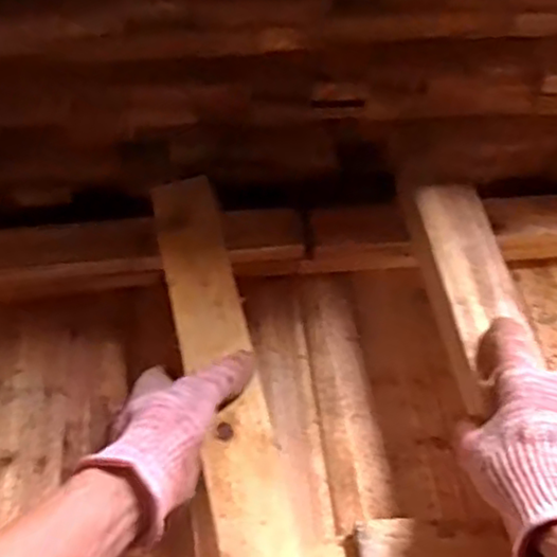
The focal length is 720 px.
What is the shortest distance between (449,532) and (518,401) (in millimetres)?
121

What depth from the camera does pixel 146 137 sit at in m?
0.68

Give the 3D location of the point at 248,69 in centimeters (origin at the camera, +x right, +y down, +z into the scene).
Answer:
(-2.6, -17.7, 63.9)

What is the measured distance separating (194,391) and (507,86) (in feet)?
1.36

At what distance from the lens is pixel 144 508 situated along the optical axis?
1.344ft

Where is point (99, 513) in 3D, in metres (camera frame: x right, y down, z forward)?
(-0.099, 0.129, 0.389)

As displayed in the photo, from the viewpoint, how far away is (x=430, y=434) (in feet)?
1.90

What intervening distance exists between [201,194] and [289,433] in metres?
0.22

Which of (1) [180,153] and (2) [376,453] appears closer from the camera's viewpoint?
(2) [376,453]

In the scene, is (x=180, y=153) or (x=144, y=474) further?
(x=180, y=153)

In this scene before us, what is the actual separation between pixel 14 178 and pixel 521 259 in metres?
0.48

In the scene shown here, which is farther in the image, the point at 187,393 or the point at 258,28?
the point at 258,28

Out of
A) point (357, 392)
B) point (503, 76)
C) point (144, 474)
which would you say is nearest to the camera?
point (144, 474)

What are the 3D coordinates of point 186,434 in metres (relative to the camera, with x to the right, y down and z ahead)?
(-0.057, 0.098, 0.447)

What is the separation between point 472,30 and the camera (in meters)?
0.64

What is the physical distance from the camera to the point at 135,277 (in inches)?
26.16

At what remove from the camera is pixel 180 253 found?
0.61m

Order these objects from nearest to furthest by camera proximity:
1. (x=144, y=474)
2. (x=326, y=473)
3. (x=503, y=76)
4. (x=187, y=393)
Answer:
(x=144, y=474), (x=187, y=393), (x=326, y=473), (x=503, y=76)

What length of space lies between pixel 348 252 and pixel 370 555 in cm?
31.0

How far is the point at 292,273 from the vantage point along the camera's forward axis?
68.9 centimetres

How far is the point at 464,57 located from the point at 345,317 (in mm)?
249

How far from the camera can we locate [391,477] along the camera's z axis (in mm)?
562

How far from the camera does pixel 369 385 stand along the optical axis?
24.28 inches
